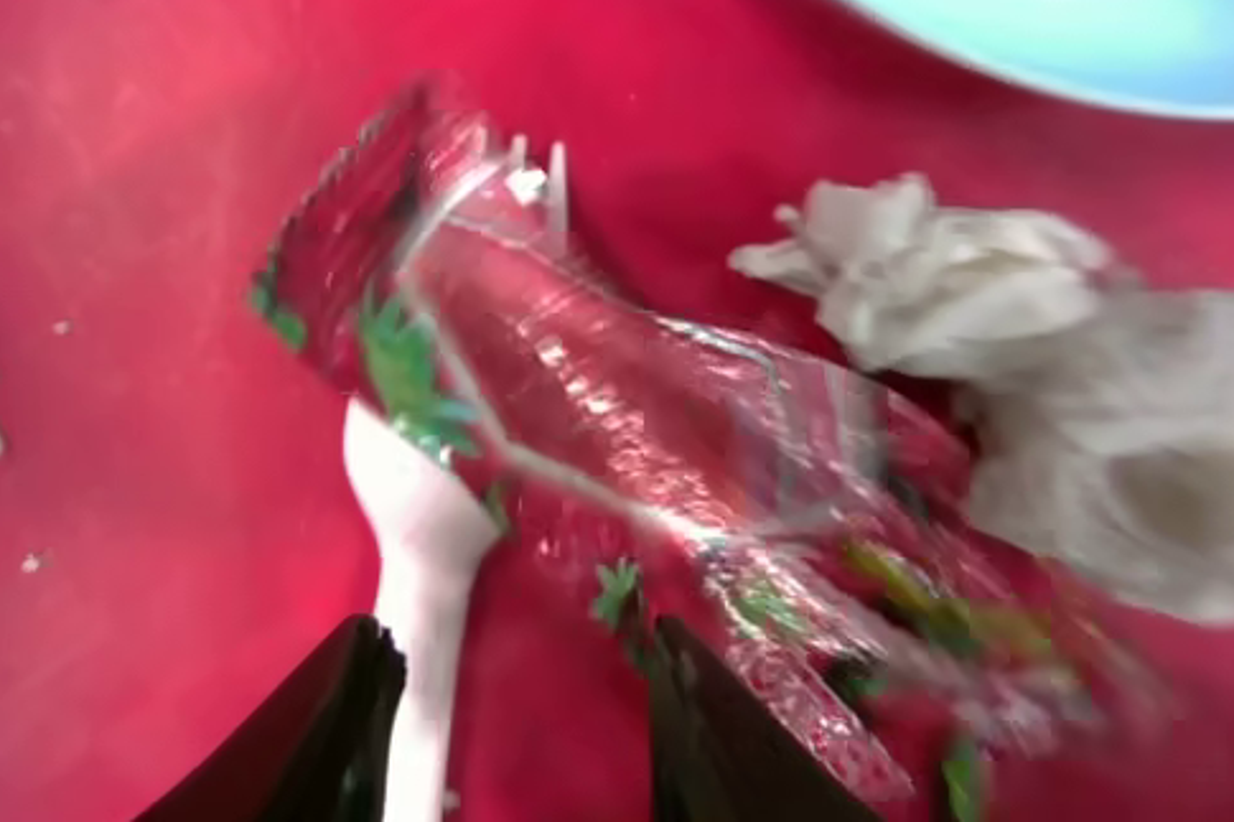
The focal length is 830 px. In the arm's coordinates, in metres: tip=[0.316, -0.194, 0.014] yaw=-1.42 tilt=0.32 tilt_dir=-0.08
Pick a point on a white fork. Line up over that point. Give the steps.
White fork: at (428, 540)
Spot straight below the gripper: (506, 585)
Error right in the picture ≈ -0.011 m
Error up in the picture ≈ 0.008 m
Picture right, in the arm's axes = (cos(yaw), sin(yaw)) = (cos(-1.42), sin(-1.42)) = (0.150, -0.989)
Picture up, in the arm's axes = (-sin(yaw), cos(yaw)) = (0.989, 0.150)
Move = error right * picture right + error up * picture up = -0.011 * (0.150, -0.989) + 0.008 * (0.989, 0.150) = (0.006, 0.012) m
Goal = tip + move = (0.316, -0.194) + (0.006, 0.012) = (0.322, -0.182) m
Distance to move = sqrt(0.006^2 + 0.012^2) = 0.013 m
Lined up already (within 0.02 m)? 0.013 < 0.02, so yes
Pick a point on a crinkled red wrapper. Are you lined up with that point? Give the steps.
Crinkled red wrapper: at (650, 416)
Spot straight below the gripper: (506, 585)
Error right in the picture ≈ 0.016 m
Error up in the picture ≈ 0.027 m
Picture right, in the arm's axes = (cos(yaw), sin(yaw)) = (cos(-1.42), sin(-1.42)) = (0.150, -0.989)
Picture up, in the arm's axes = (-sin(yaw), cos(yaw)) = (0.989, 0.150)
Move = error right * picture right + error up * picture up = 0.016 * (0.150, -0.989) + 0.027 * (0.989, 0.150) = (0.029, -0.012) m
Goal = tip + move = (0.316, -0.194) + (0.029, -0.012) = (0.345, -0.206) m
Distance to move = sqrt(0.029^2 + (-0.012)^2) = 0.031 m
Lined up (within 0.02 m)? 0.031 >= 0.02, so no
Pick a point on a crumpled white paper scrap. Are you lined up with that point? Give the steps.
Crumpled white paper scrap: at (1031, 365)
Spot straight below the gripper: (506, 585)
Error right in the picture ≈ 0.059 m
Error up in the picture ≈ 0.034 m
Picture right, in the arm's axes = (cos(yaw), sin(yaw)) = (cos(-1.42), sin(-1.42)) = (0.150, -0.989)
Picture up, in the arm's axes = (-sin(yaw), cos(yaw)) = (0.989, 0.150)
Move = error right * picture right + error up * picture up = 0.059 * (0.150, -0.989) + 0.034 * (0.989, 0.150) = (0.042, -0.053) m
Goal = tip + move = (0.316, -0.194) + (0.042, -0.053) = (0.358, -0.247) m
Distance to move = sqrt(0.042^2 + (-0.053)^2) = 0.068 m
Lined up (within 0.02 m)? 0.068 >= 0.02, so no
